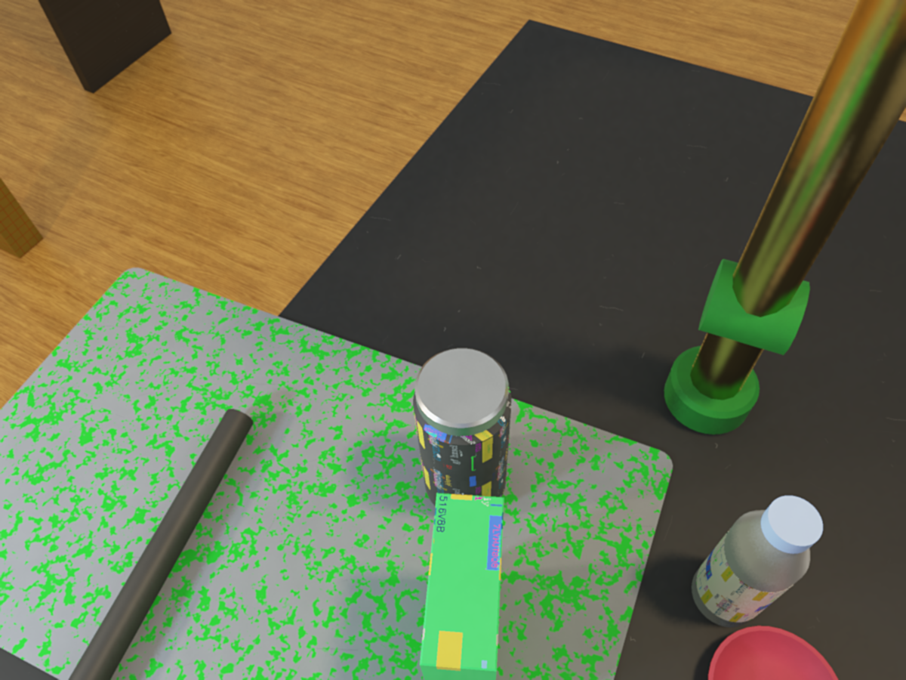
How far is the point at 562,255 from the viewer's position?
73.0cm

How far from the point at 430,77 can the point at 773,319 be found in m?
1.934

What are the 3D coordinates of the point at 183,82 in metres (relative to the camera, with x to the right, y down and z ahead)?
(-0.842, -0.802, 2.254)

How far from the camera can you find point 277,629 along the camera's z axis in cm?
52.7

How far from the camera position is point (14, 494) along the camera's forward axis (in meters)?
0.594

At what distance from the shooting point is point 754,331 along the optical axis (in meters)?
0.502

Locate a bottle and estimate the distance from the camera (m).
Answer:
(756, 561), 0.436 m

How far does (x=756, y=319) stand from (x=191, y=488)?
43.9 centimetres

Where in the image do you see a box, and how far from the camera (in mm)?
[463,589], 378 mm

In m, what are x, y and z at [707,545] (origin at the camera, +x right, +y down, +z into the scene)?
(0.195, 0.158, 0.556)

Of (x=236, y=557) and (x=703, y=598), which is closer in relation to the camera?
(x=703, y=598)

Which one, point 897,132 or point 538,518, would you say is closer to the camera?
point 538,518

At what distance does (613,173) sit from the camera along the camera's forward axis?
0.797 meters

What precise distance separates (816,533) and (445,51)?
85.46 inches

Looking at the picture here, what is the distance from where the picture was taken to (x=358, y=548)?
560mm

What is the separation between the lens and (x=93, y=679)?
489 millimetres

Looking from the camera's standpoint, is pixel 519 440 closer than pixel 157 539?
No

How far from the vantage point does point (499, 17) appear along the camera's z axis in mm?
2410

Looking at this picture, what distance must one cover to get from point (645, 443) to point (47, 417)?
52.0 centimetres
